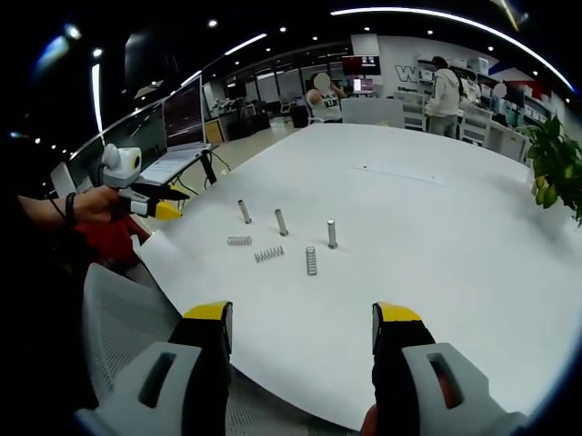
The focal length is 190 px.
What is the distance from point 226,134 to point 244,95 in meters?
1.397

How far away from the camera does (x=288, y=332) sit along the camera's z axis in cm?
23.0

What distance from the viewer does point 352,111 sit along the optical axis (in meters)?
1.133

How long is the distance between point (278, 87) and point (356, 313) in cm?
613.3

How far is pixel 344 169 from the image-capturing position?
560 millimetres

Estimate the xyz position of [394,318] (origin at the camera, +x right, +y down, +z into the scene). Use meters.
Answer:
(0.048, 0.049, 0.080)

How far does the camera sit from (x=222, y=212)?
0.491 m

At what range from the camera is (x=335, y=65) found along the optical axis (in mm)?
4130

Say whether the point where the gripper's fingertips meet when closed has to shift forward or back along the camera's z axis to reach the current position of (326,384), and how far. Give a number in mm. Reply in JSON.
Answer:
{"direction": "forward", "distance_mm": 41}

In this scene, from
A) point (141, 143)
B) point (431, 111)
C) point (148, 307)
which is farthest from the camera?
point (141, 143)

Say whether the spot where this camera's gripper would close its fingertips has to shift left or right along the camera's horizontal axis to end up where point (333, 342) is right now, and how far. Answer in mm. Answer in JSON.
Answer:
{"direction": "right", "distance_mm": 40}

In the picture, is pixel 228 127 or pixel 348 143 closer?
pixel 348 143

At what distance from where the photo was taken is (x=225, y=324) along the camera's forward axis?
0.082 metres

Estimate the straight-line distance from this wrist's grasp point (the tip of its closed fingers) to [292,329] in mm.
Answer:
137

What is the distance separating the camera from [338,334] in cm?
21.7

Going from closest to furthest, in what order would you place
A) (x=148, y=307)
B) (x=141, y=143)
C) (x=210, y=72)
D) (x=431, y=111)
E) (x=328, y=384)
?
1. (x=328, y=384)
2. (x=148, y=307)
3. (x=431, y=111)
4. (x=141, y=143)
5. (x=210, y=72)

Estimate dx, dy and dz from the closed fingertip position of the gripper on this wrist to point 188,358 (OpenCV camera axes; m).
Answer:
(-0.046, -0.010, -0.075)

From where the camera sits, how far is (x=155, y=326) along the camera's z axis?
0.216 metres

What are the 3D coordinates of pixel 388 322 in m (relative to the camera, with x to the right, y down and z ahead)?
(0.044, 0.049, 0.078)

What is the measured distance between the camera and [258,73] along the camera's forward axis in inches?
174.89

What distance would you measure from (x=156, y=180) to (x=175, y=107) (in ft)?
1.051

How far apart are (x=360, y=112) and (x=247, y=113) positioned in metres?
4.514

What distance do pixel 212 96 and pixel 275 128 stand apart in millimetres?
2392

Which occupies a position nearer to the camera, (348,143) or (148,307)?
(148,307)

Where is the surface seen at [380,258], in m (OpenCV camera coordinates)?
(0.136, 0.059, 0.297)

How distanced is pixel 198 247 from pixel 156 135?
5914mm

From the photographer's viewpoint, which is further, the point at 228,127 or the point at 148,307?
the point at 228,127
